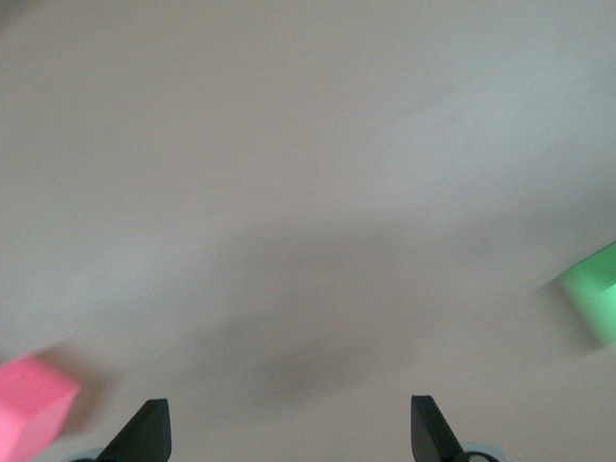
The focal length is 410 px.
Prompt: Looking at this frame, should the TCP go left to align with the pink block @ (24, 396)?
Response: Yes.

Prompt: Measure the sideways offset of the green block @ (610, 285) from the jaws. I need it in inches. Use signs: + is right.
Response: 7.4

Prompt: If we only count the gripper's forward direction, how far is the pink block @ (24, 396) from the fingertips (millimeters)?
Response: 163

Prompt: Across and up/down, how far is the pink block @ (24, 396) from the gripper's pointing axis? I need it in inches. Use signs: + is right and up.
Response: -9.0, -3.0

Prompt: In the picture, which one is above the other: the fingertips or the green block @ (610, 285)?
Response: The green block @ (610, 285).

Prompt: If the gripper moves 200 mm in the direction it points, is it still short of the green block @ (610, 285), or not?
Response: No.

